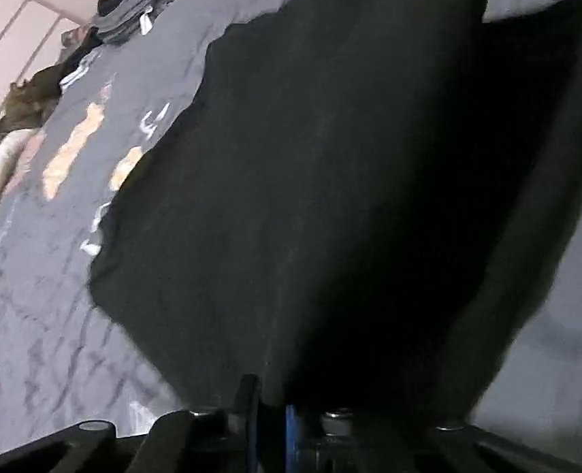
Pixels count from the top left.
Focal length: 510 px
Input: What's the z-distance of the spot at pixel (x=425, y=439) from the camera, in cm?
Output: About 9.1 centimeters.
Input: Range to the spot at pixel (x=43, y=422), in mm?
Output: The camera is 398 millimeters from the spot at pixel (x=43, y=422).
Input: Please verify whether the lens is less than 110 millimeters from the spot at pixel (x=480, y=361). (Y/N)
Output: N.
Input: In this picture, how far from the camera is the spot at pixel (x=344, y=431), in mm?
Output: Approximately 101 millimeters.
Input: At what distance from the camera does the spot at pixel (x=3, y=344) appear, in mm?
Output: Somewhere near 630 millimeters.
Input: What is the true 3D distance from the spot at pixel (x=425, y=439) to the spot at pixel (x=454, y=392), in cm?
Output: Roughly 7.9 centimeters.
